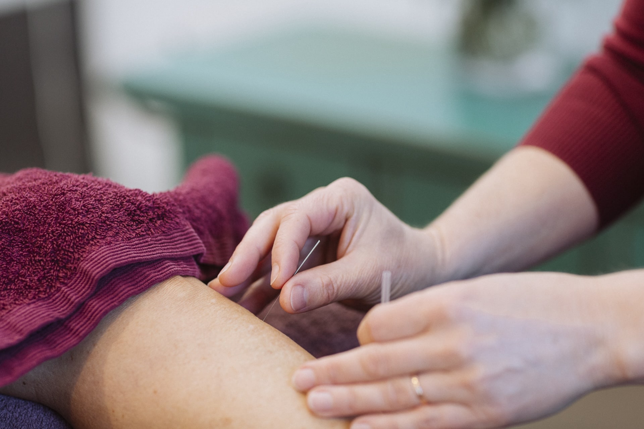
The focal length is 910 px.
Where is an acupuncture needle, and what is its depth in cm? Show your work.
Pixel: (293, 274)
Endpoints: (262, 321), (319, 240)
Span in pixels = √((319 − 262)² + (321 − 240)²) = 99 px
Real span ≈ 5.8 cm
Depth = focal length × real span ÷ span in pixels = 910 × 5.8 ÷ 99 = 53.3 cm
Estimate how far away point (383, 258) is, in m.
0.564
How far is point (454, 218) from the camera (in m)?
0.648
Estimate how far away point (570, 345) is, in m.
0.455
